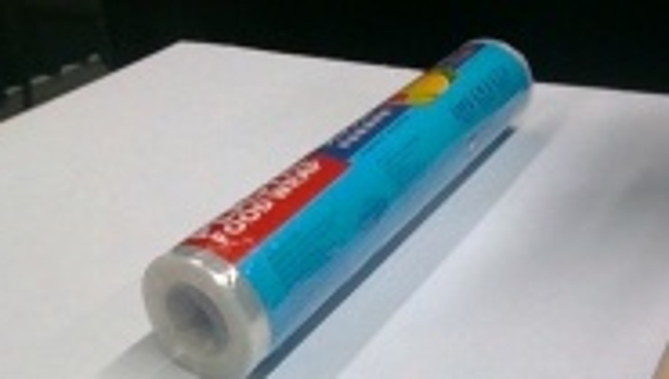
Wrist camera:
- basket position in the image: Basket not found.
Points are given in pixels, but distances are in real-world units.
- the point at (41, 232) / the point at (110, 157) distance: 0.103 m.
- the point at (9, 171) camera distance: 0.524 m.
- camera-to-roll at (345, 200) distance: 0.356 m.
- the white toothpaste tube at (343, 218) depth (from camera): White toothpaste tube not found.
